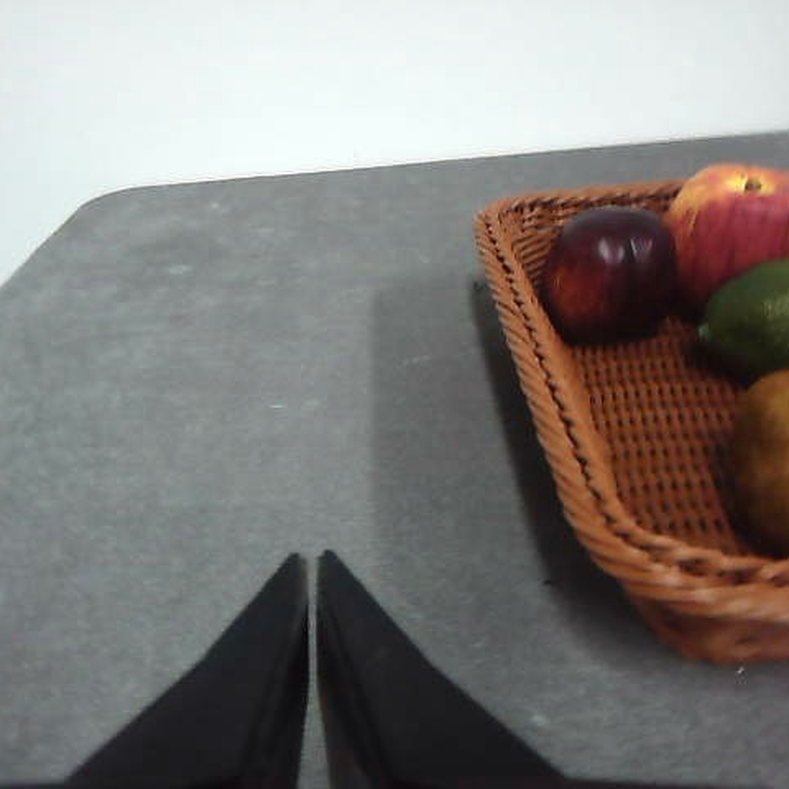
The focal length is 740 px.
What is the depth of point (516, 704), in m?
0.228
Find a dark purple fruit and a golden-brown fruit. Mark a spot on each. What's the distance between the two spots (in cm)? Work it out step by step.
Dark purple fruit: at (610, 272), depth ≈ 34.3 cm
Golden-brown fruit: at (779, 457), depth ≈ 23.8 cm
Offset in the image plane ≈ 7.7 cm
Depth offset = 34.3 - 23.8 = 10.5 cm
Total distance = √(offset in the image plane² + depth offset²) = √(7.7² + 10.5²) = 13.0 cm
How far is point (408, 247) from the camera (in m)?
0.536
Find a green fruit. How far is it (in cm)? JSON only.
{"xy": [776, 313], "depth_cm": 30.6}
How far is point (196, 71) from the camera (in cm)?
66.5
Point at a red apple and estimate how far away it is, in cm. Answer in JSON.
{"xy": [748, 222], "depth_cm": 33.8}
